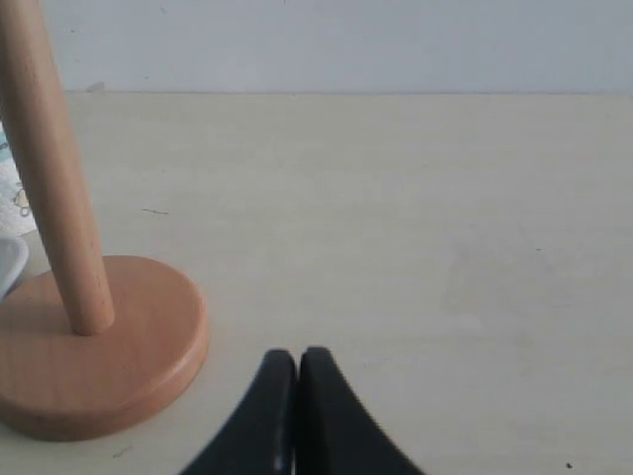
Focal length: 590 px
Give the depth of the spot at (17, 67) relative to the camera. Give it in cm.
24.1 centimeters
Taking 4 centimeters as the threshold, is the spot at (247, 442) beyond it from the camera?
yes
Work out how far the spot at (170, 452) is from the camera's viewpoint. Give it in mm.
298 millimeters
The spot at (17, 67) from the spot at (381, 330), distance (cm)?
24.1 centimeters
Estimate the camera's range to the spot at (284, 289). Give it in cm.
39.7 centimeters
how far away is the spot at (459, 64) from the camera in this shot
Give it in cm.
63.8 centimeters
